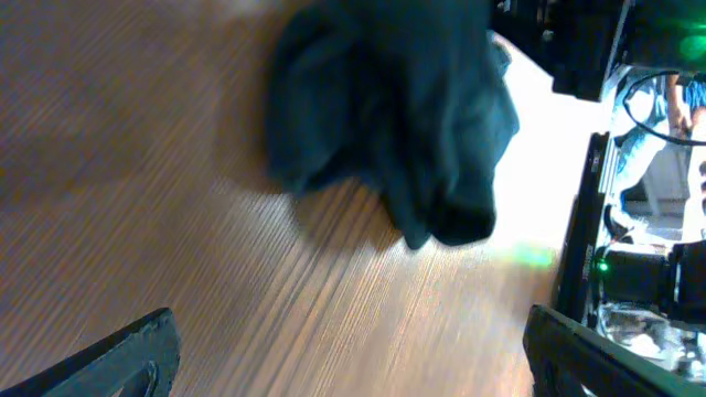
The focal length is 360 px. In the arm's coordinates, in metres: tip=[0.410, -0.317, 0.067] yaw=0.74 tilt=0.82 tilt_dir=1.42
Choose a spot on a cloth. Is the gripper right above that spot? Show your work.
Cloth: at (391, 109)
Going straight down, the gripper lands at: (238, 280)
Gap right in the image: about 0.069 m
Gap up in the image: about 0.082 m
Image right, in the arm's axes = (cos(yaw), sin(yaw)) = (cos(0.74), sin(0.74)) = (0.738, 0.674)
Image up, in the arm's axes = (-sin(yaw), cos(yaw)) = (-0.674, 0.738)
Move = gap right * image right + gap up * image up = 0.069 * (0.738, 0.674) + 0.082 * (-0.674, 0.738) = (-0.004, 0.107) m
Target = tip + move = (0.410, -0.317) + (-0.004, 0.107) = (0.406, -0.210) m
Length of the move = sqrt((-0.004)^2 + 0.107^2) = 0.107 m
Lined up (within 0.02 m)? 0.107 >= 0.02, so no
